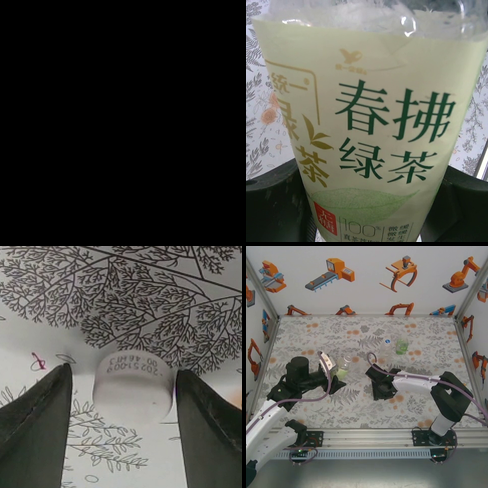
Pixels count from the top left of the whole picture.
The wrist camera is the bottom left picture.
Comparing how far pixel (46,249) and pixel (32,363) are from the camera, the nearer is pixel (46,249).
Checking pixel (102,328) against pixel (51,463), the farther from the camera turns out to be pixel (102,328).
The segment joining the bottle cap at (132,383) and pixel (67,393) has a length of 2.3 centimeters.
